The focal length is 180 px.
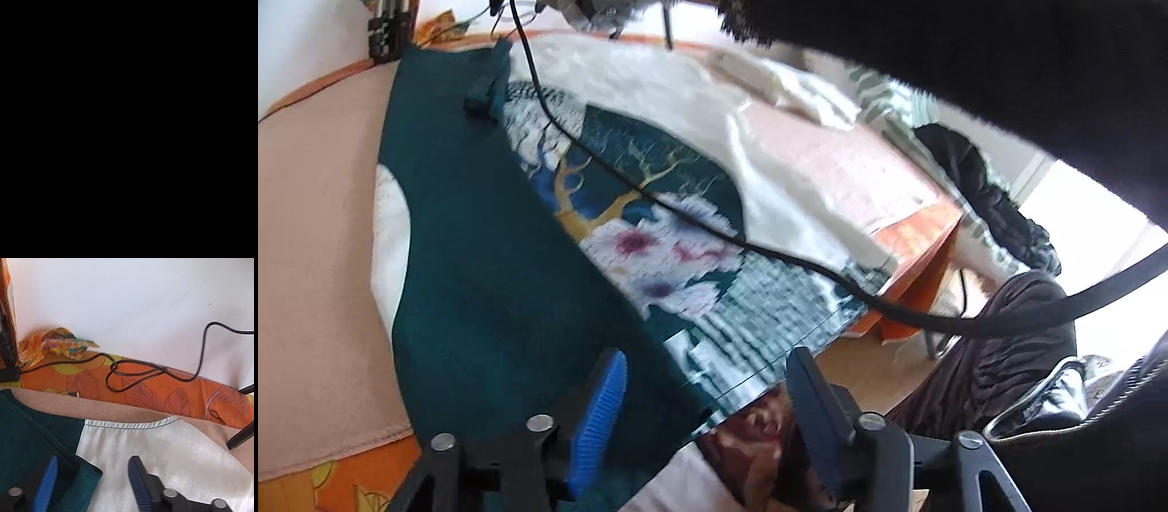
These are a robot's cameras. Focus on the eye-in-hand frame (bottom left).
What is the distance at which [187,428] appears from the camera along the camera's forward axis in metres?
0.185

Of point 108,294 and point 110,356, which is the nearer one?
point 108,294

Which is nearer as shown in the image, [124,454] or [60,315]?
[124,454]

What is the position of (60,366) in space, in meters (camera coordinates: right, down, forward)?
(-0.089, -0.027, 0.232)

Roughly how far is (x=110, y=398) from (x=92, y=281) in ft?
0.467

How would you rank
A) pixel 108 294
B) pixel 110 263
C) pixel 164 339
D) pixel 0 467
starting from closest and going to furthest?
pixel 0 467 < pixel 110 263 < pixel 108 294 < pixel 164 339

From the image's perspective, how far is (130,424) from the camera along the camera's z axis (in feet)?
0.606

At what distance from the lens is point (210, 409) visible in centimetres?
23.1

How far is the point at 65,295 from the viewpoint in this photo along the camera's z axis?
0.636ft

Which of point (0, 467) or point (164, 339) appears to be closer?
point (0, 467)

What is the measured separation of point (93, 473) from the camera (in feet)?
0.467

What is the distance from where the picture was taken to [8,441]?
0.475 feet

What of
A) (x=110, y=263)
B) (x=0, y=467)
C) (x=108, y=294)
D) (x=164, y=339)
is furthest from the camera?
(x=164, y=339)

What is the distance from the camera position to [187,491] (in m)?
0.144

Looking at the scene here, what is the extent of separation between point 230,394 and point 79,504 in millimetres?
268

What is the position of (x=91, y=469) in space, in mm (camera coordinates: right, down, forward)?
(-30, 76, 144)

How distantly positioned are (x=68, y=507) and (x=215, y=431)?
0.628 feet

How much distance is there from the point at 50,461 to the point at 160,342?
0.202m

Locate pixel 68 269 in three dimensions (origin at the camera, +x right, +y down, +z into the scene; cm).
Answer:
(-5.8, -13.7, 16.6)

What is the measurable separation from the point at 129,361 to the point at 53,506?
0.209 metres

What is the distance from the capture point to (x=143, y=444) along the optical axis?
170 millimetres

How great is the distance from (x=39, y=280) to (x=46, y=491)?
0.730ft

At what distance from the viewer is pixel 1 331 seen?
0.173m
